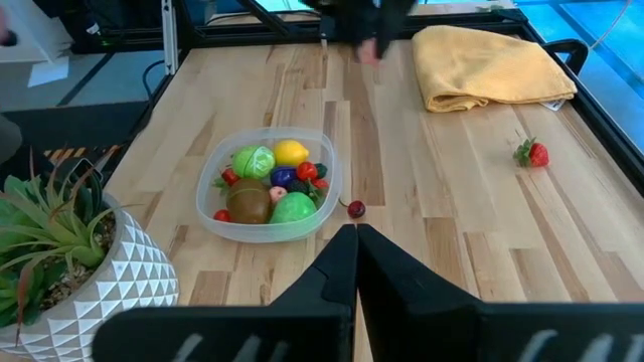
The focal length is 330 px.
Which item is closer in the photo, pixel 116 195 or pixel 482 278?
pixel 482 278

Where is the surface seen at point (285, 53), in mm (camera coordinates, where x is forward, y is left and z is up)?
(689, 91, 271)

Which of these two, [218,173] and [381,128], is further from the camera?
[381,128]

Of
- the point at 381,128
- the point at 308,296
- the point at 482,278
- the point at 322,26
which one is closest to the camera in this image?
the point at 308,296

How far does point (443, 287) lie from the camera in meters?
0.06

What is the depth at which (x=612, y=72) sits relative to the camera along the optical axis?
7.212 ft

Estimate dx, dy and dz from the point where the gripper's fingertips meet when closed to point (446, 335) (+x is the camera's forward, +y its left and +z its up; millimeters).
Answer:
(-66, -5, -2)

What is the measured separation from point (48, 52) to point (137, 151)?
41.1cm

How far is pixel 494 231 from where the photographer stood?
0.38m

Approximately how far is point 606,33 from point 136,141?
3.27m

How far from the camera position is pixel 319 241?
38.6 centimetres

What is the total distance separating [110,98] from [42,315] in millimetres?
532

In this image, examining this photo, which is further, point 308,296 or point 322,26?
point 322,26

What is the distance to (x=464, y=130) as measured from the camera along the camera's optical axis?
19.62 inches

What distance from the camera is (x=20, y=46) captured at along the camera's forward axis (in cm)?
67.0

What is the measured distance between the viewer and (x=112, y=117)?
56.4 centimetres

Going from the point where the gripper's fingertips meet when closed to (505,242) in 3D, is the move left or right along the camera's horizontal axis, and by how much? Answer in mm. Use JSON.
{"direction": "right", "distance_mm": 192}

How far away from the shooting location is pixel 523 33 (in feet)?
2.20

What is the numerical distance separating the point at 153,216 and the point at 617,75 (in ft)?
9.51

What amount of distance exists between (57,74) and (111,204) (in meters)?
0.63

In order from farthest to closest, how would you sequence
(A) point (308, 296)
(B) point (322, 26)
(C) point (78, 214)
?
(B) point (322, 26)
(C) point (78, 214)
(A) point (308, 296)

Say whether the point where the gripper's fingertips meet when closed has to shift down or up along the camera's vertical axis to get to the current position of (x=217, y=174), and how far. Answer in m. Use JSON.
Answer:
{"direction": "up", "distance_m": 0.029}

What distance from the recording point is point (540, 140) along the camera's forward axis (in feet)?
1.56

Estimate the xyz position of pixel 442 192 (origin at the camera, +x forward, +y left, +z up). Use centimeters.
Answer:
(42.2, -14.7, -1.4)

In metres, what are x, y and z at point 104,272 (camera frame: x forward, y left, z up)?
(0.243, 0.169, -0.068)

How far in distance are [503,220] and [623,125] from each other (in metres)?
0.26

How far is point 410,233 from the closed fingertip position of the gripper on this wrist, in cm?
29.2
